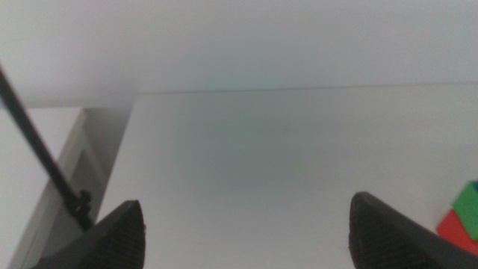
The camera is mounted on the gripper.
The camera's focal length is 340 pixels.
Prompt: you're the gripper. is the green cube at (465,205) less than 0.8 m from your fingertips?
A: No
B: Yes
Response: B

